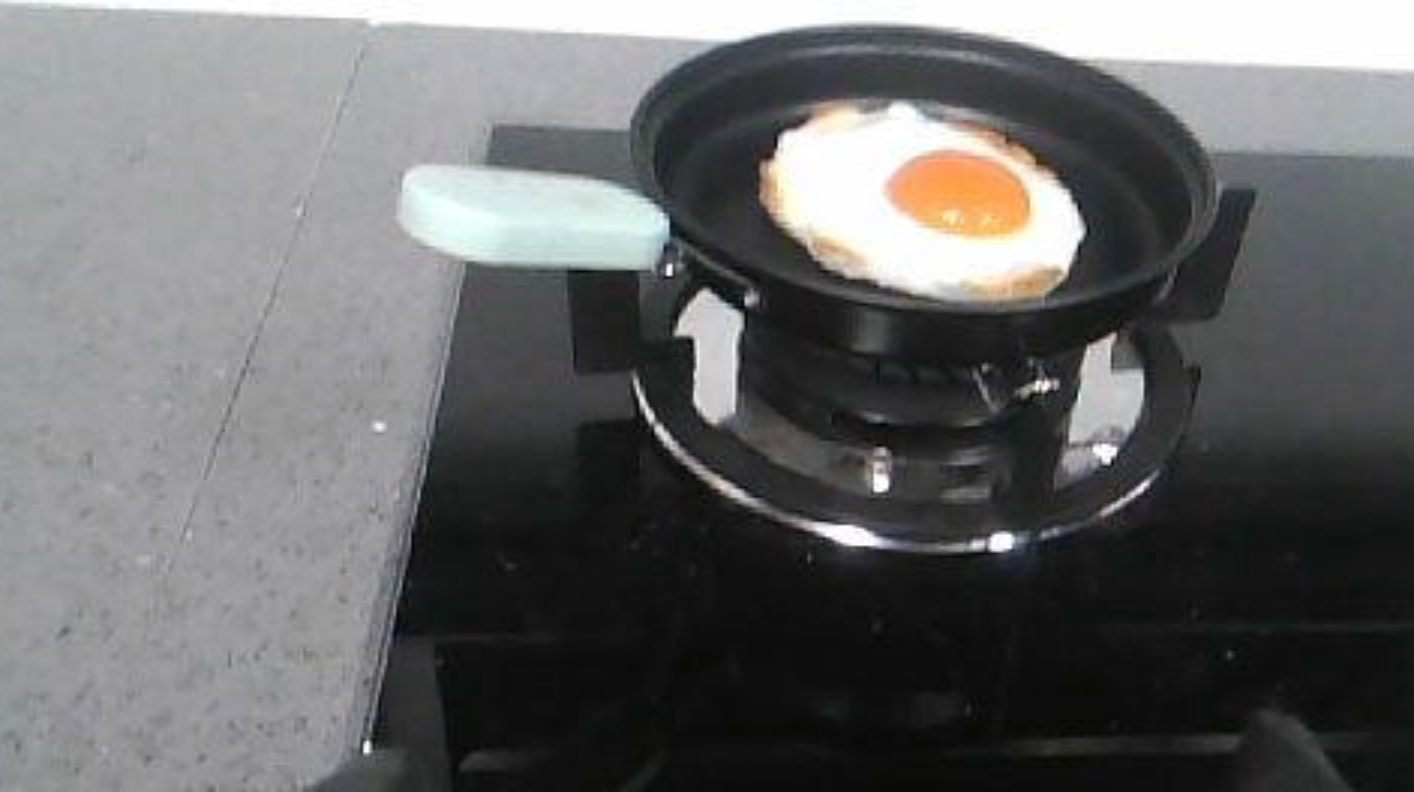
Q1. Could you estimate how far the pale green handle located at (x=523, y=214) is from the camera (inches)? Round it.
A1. about 13 in

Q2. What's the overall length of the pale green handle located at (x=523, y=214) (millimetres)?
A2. about 63 mm

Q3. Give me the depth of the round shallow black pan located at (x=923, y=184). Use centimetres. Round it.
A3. about 42 cm

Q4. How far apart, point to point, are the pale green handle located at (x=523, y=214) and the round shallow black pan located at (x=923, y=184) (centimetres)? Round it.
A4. about 14 cm

